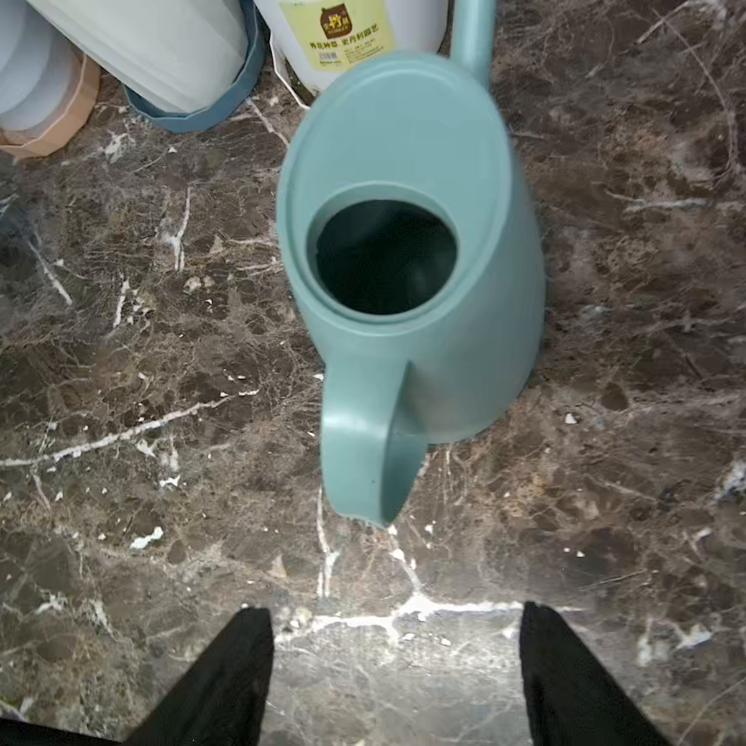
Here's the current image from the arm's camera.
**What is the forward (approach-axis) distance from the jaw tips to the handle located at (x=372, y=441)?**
About 2.3 in.

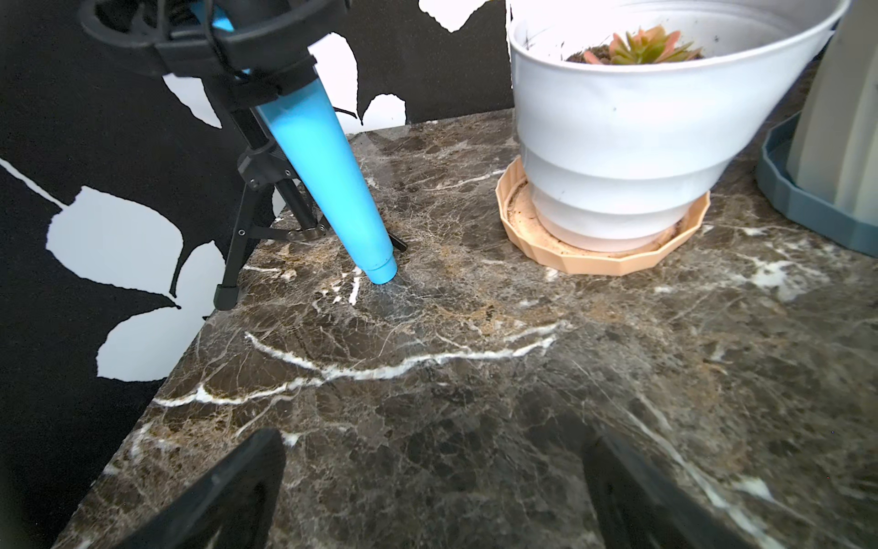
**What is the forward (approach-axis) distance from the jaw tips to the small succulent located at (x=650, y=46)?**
About 5.0 in.

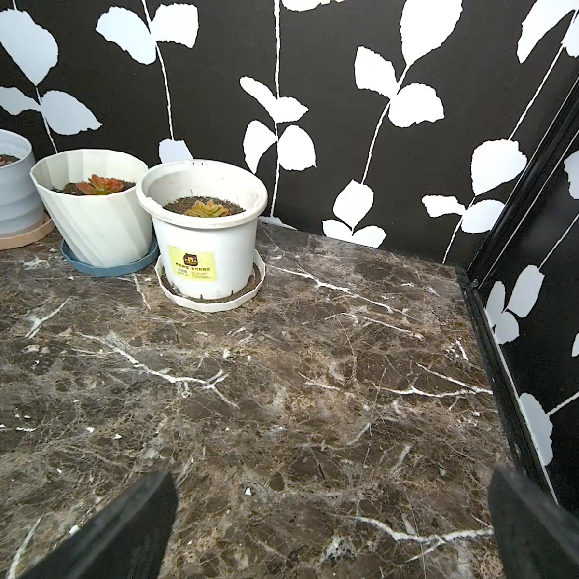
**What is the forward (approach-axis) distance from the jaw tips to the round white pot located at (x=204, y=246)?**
About 13.5 in.

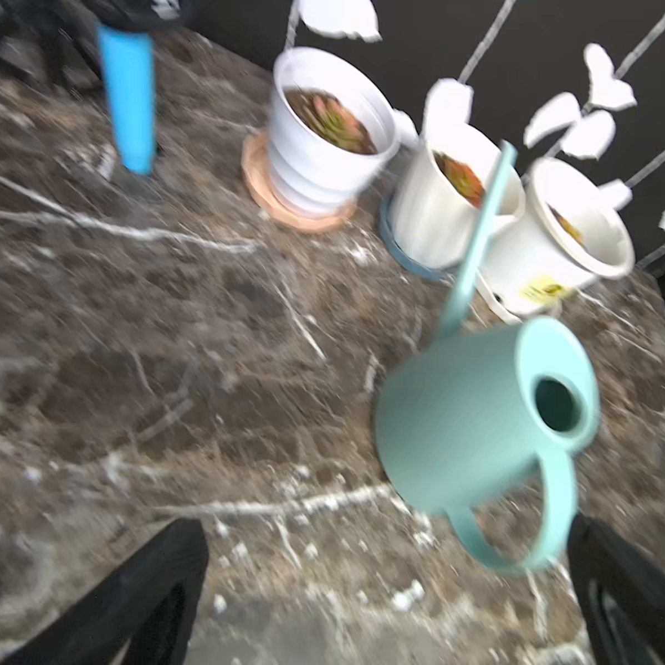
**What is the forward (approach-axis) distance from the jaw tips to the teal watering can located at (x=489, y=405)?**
About 5.5 in.

